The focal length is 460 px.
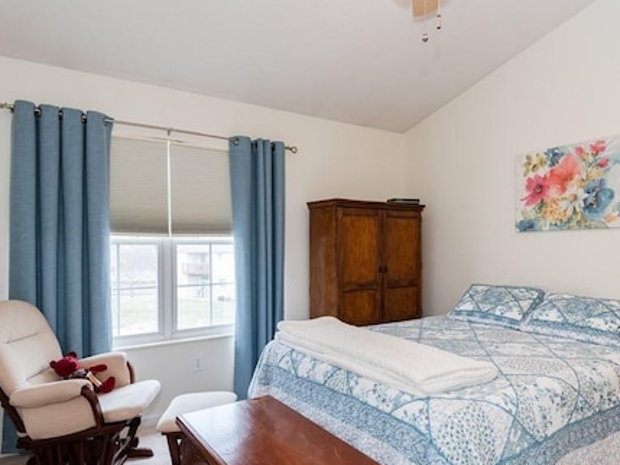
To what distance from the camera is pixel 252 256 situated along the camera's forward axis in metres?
3.89

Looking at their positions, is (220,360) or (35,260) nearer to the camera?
(35,260)

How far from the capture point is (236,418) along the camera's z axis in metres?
2.16

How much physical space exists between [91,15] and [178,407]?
2.35m

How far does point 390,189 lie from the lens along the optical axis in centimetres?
479

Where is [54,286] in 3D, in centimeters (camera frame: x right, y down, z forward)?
(-163, 36, 316)

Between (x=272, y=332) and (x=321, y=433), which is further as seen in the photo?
(x=272, y=332)

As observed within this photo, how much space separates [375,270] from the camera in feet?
13.2

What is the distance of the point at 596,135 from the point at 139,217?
3.36 metres

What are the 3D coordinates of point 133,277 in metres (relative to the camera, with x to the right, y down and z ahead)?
(-1.31, 0.35, 3.64)

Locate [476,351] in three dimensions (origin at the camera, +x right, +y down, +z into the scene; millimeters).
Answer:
(905, 649, 2368)

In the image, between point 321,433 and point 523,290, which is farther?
point 523,290

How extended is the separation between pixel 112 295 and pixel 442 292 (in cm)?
284

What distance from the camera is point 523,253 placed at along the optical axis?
3.53 meters

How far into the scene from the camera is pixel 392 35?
332 centimetres

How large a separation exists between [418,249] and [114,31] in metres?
2.89

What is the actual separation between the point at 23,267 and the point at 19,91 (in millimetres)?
1136

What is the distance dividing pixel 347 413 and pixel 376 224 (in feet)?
7.57

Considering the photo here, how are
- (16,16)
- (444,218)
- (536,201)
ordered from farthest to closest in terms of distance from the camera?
1. (444,218)
2. (536,201)
3. (16,16)

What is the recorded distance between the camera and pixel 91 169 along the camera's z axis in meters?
3.33

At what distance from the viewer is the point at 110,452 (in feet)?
8.73

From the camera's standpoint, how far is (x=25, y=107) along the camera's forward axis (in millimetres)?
3167

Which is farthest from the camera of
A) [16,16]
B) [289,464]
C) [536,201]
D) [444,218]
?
[444,218]
